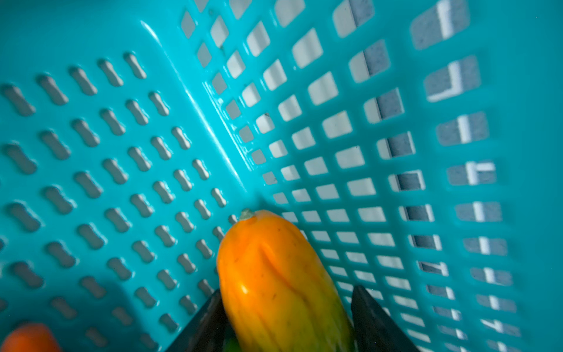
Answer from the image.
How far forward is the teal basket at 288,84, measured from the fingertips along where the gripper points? I'd say 3.1 centimetres.
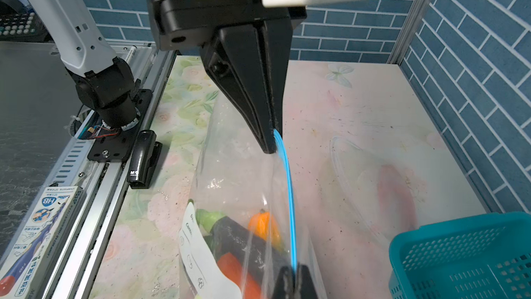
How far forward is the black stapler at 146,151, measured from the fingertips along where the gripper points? I'd say 33.0 centimetres.
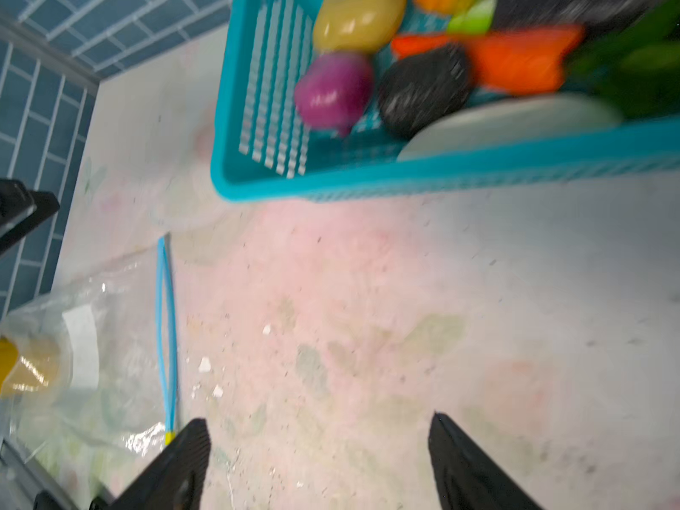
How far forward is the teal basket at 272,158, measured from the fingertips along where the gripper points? I'd say 22.3 centimetres.
